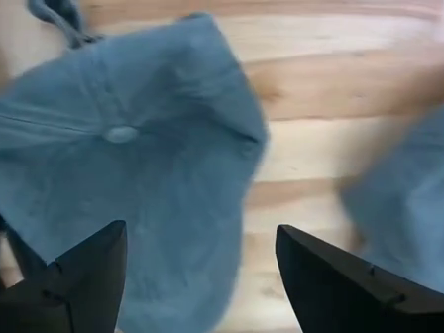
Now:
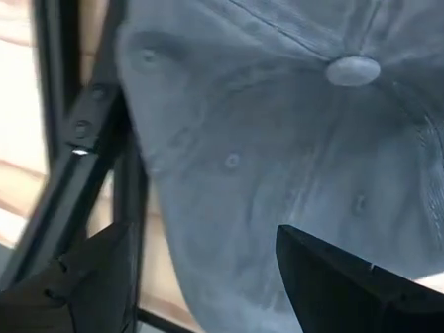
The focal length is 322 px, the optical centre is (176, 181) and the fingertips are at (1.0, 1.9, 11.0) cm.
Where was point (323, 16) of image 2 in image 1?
[82, 113]
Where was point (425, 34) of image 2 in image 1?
[143, 106]
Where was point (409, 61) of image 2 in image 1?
[144, 121]
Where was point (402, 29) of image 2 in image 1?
[129, 106]
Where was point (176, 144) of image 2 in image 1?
[34, 213]
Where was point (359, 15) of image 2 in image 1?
[100, 108]
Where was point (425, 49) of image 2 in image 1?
[149, 113]
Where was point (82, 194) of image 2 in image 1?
out of view
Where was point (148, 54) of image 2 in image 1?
out of view
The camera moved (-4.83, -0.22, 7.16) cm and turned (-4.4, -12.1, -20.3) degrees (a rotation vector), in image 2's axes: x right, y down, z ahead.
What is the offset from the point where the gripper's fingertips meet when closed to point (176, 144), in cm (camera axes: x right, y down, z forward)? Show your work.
Same point in image 1: (34, 213)
Lens distortion: small
Without the rotation = (34, 213) rotated by (4.4, 12.1, 20.3) degrees = (110, 151)
Shift in x = 110 − 176 = -66 px
Pixels from centre = 110 − 176 = -66 px
Depth = (focal length × move right − pixels from centre × move ahead) ÷ shift = (322 × (-4.83) − (-66) × 7.16) ÷ (-66) = (-1555.26 − (-472.56)) ÷ (-66) = -1082.7 ÷ (-66) = 16.4 cm
Right of the camera = (x − centre x) × depth ÷ focal length = (176 − 176) × 16.4 ÷ 322 = 0.0 cm
Down from the camera = (y − centre y) × depth ÷ focal length = (144 − 181) × 16.4 ÷ 322 = -1.9 cm
From the fingertips = (right, down, depth) − fingertips = (0.0, -1.9, 16.4) − (1.0, 1.9, 11.0) = (-1.0, -3.8, 5.4) cm
Between the fingers? no
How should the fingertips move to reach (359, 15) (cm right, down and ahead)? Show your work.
Same point in image 1: (100, 108)
Lens distortion: small
Without the rotation = (100, 108) rotated by (4.4, 12.1, 20.3) degrees = (201, 73)
Shift in x = 201 − 359 = -158 px
Pixels from centre = 201 − 176 = 25 px
Depth = (focal length × move right − pixels from centre × move ahead) ÷ shift = (322 × (-4.83) − 25 × 7.16) ÷ (-158) = (-1555.26 − 179) ÷ (-158) = -1734.26 ÷ (-158) = 11.0 cm
Right of the camera = (x − centre x) × depth ÷ focal length = (359 − 176) × 11.0 ÷ 322 = 6.3 cm
Down from the camera = (y − centre y) × depth ÷ focal length = (15 − 181) × 11.0 ÷ 322 = -5.7 cm
From the fingertips = (right, down, depth) − fingertips = (6.3, -5.7, 11.0) − (1.0, 1.9, 11.0) = (5.3, -7.6, 0.0) cm
Between the fingers? no
